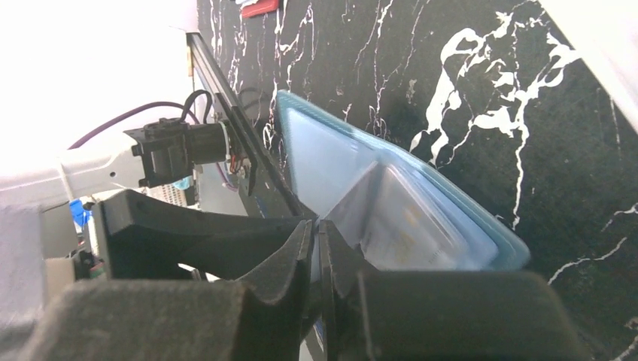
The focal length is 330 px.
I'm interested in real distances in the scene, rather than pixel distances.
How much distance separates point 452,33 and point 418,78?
0.091 feet

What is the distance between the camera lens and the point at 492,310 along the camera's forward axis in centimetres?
3.2

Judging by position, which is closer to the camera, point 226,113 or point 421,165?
point 421,165

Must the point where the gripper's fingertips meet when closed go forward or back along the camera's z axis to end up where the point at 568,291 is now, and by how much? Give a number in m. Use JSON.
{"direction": "back", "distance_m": 0.023}

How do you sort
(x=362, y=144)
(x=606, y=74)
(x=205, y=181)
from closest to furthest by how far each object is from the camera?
(x=606, y=74) < (x=362, y=144) < (x=205, y=181)

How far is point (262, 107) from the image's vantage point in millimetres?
385

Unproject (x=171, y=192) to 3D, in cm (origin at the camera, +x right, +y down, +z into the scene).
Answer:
(-46.8, 2.6, 102.5)

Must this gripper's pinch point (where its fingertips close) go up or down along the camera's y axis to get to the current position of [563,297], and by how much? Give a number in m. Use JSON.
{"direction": "down", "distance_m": 0.026}

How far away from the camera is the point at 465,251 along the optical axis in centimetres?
15.8

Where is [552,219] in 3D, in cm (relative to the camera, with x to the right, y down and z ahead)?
(9.1, 1.4, 12.6)

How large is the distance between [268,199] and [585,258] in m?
0.346

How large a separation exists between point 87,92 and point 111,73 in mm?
65

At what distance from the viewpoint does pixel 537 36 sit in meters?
0.120

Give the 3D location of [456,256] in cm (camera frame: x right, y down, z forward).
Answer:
(6.8, 3.6, 16.2)

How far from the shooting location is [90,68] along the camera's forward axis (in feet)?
2.073

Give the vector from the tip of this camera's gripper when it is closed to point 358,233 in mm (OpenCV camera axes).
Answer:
(27, 13, 62)

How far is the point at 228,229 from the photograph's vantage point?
17.8 centimetres

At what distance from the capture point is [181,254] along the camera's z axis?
0.557ft

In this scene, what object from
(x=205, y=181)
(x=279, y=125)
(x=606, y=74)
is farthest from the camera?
(x=205, y=181)

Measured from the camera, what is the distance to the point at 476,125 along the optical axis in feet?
0.486

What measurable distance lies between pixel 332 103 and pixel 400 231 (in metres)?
0.114

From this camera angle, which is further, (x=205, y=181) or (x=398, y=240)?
(x=205, y=181)

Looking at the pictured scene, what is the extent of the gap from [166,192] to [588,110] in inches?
42.28

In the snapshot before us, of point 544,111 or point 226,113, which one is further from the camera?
point 226,113

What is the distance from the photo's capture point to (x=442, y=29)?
0.154 meters

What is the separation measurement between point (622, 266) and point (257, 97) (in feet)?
1.177

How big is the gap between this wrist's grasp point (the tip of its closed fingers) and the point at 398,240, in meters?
0.066
